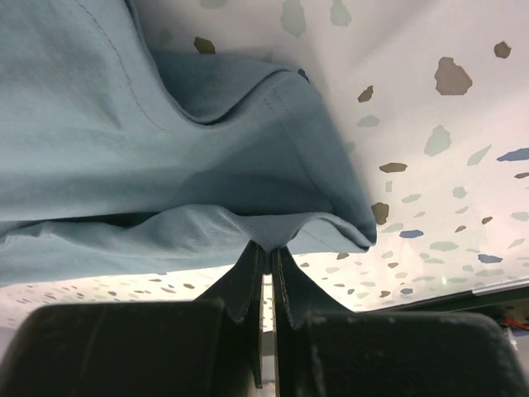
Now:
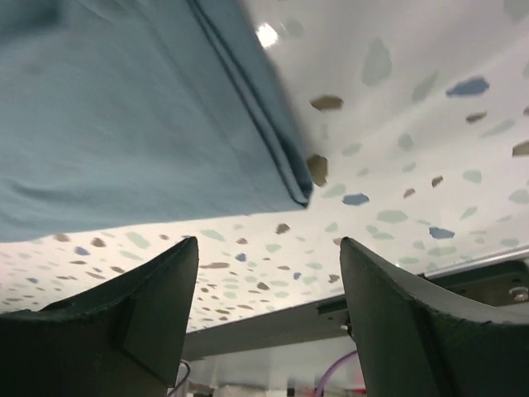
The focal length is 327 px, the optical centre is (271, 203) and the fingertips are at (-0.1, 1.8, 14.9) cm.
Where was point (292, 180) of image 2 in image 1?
[358, 235]
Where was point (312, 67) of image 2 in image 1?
[382, 145]
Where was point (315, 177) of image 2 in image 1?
[377, 218]
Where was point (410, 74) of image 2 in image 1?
[466, 147]
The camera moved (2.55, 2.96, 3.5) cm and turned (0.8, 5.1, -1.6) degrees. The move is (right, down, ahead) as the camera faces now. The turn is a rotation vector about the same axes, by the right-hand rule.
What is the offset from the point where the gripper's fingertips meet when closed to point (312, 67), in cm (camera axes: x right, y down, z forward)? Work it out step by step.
Same point in image 1: (382, 145)
Lens distortion: small
Corrected for the turn = (382, 145) rotated by (-0.8, -5.1, 1.6) degrees = (352, 154)
Shift in y = 154 − 67 = 87 px
Pixels from centre = 154 − 203 = -49 px
Depth = (focal length × move down − pixels from centre × move ahead) ÷ shift = (327 × 2.96 − (-49) × 3.5) ÷ 87 = (967.92 − (-171.5)) ÷ 87 = 1139.42 ÷ 87 = 13.1 cm
Right of the camera = (x − centre x) × depth ÷ focal length = (312 − 271) × 13.1 ÷ 327 = 1.6 cm
Down from the camera = (y − centre y) × depth ÷ focal length = (67 − 203) × 13.1 ÷ 327 = -5.4 cm
Offset = (right, down, depth) − fingertips = (1.6, -5.4, 13.1) − (-0.1, 1.8, 14.9) = (1.7, -7.2, -1.8) cm
Between the fingers? no
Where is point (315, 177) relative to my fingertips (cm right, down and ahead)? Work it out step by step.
Same point in image 1: (377, 218)
Lens distortion: small
Corrected for the turn = (377, 218) rotated by (-0.8, -5.1, 1.6) degrees = (345, 225)
Shift in y = 225 − 177 = 48 px
Pixels from centre = 225 − 203 = 22 px
Depth = (focal length × move down − pixels from centre × move ahead) ÷ shift = (327 × 2.96 − 22 × 3.5) ÷ 48 = (967.92 − 77) ÷ 48 = 890.92 ÷ 48 = 18.6 cm
Right of the camera = (x − centre x) × depth ÷ focal length = (315 − 271) × 18.6 ÷ 327 = 2.5 cm
Down from the camera = (y − centre y) × depth ÷ focal length = (177 − 203) × 18.6 ÷ 327 = -1.5 cm
Offset = (right, down, depth) − fingertips = (2.5, -1.5, 18.6) − (-0.1, 1.8, 14.9) = (2.6, -3.3, 3.7) cm
Between the fingers? no
